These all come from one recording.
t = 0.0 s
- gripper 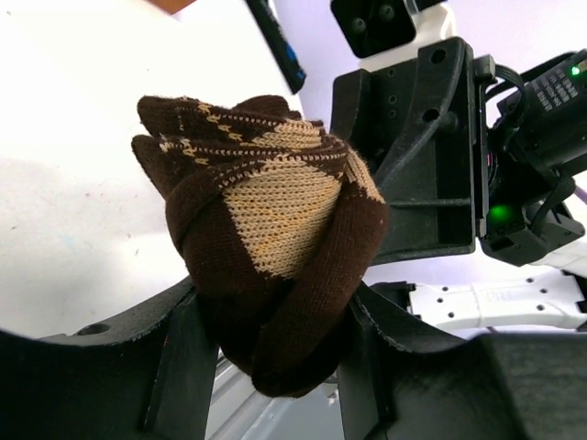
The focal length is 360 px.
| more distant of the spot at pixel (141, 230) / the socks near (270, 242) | spot at pixel (141, 230) |
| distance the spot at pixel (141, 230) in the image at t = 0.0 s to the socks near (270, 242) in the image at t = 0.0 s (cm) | 23.0 |
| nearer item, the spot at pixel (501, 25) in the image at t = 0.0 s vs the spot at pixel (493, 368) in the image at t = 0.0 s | spot at pixel (493, 368) in the image at t = 0.0 s |
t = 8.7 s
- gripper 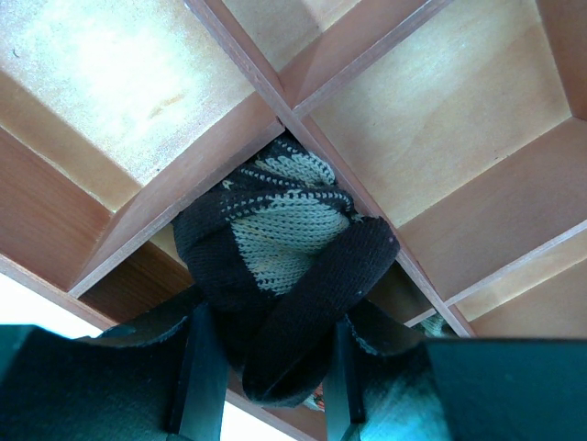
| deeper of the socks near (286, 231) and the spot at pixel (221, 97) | spot at pixel (221, 97) |
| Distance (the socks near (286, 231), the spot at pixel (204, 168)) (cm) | 2.8 |
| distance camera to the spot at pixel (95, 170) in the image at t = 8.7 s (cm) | 13.4 |
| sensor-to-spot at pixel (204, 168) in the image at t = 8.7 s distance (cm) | 9.7 |
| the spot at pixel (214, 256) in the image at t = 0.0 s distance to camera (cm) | 9.2 |
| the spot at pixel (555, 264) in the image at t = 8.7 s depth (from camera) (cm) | 18.3 |
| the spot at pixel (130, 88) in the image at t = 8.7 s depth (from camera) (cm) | 12.0 |
